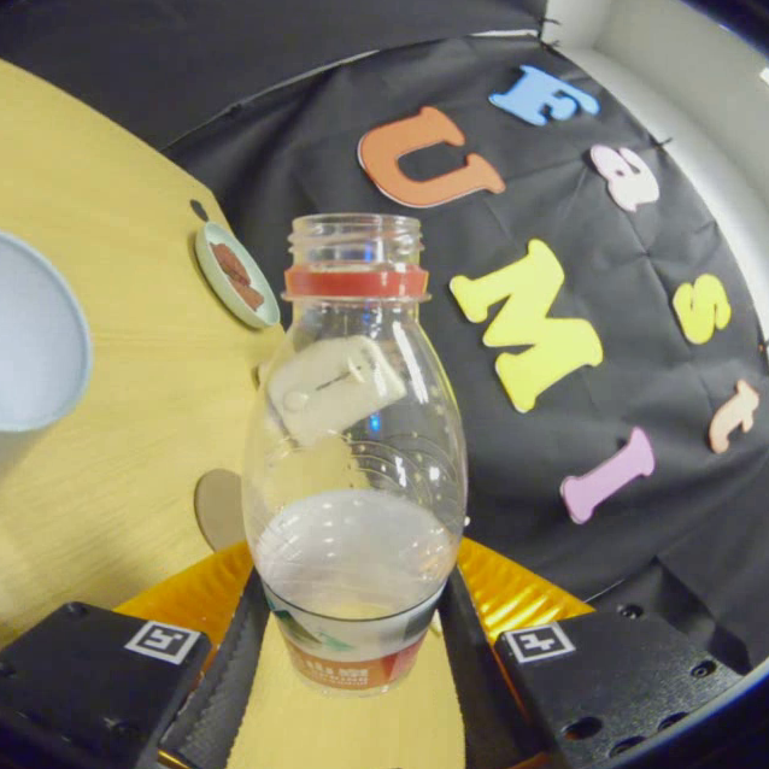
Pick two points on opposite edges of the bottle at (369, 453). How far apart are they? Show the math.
True size ~ 5.6 cm
Edge pixels: (246, 453), (464, 453)
Size in the image = 464 - 246 = 218 px
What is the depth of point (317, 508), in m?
0.090
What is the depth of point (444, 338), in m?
0.816
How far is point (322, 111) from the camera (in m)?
0.793
